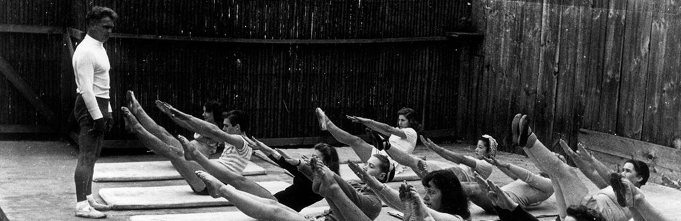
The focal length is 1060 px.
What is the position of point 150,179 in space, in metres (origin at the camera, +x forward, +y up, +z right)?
(9.78, -0.63, -1.75)

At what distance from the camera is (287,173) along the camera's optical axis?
332 inches

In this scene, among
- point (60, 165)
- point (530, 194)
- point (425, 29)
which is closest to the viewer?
point (530, 194)

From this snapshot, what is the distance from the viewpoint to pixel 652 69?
10359mm

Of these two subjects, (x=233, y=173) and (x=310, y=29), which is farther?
(x=310, y=29)

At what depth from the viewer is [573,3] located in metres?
11.3

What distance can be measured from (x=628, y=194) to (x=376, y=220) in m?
3.00

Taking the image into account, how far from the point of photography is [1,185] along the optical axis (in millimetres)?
9383

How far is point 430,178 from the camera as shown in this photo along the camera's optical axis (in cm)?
633

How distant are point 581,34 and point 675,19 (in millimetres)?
1329

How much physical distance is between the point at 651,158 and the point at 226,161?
4.33m

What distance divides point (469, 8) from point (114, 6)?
4.31 metres

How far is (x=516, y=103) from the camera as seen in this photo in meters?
12.2

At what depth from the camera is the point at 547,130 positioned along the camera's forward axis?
11.8 m

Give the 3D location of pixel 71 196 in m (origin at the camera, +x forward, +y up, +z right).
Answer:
(9.01, -0.73, -2.29)

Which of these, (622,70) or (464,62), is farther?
(464,62)

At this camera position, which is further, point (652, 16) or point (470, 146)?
point (470, 146)

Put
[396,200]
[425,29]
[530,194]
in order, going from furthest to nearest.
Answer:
[425,29] → [530,194] → [396,200]

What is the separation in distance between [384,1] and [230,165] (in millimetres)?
4225

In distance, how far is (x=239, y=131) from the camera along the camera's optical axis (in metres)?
8.84

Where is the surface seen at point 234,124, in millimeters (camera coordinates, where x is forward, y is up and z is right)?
(8805, -117, -878)

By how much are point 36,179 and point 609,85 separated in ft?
18.9

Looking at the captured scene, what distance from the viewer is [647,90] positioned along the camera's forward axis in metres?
10.4
